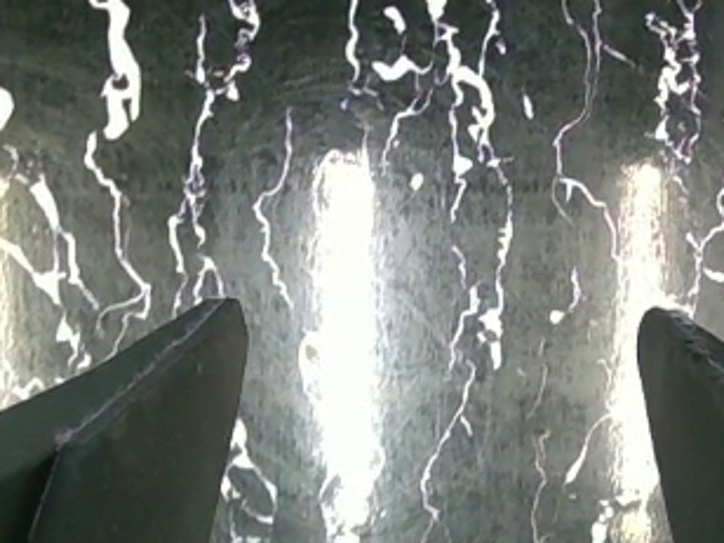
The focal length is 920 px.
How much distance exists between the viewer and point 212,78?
1.194 feet

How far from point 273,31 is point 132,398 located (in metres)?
0.285

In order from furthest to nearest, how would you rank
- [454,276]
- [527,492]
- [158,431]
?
[527,492]
[454,276]
[158,431]

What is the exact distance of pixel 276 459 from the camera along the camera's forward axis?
0.396m

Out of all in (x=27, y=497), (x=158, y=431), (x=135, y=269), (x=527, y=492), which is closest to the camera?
(x=27, y=497)

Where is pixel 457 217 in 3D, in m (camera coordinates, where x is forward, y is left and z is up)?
(0.394, -0.042, 0.024)

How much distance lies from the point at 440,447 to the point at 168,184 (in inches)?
6.44

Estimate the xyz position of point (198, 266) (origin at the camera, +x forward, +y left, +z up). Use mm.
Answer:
(375, 64, 2)

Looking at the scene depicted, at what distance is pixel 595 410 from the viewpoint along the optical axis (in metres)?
0.424

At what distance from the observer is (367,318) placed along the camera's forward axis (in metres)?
0.394

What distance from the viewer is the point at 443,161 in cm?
38.9

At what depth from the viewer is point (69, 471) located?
0.284ft

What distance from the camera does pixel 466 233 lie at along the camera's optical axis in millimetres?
397

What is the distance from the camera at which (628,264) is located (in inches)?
16.36

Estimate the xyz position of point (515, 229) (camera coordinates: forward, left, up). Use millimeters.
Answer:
(401, -68, 19)

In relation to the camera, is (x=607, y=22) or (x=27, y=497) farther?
(x=607, y=22)

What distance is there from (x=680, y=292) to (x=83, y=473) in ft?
1.241

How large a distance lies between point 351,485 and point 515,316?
0.336 feet

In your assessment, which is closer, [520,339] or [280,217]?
[280,217]

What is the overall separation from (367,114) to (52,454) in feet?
1.002

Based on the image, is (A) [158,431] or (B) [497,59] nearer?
(A) [158,431]

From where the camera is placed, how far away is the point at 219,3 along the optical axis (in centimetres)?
35.9

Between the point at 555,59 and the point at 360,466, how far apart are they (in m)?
0.196
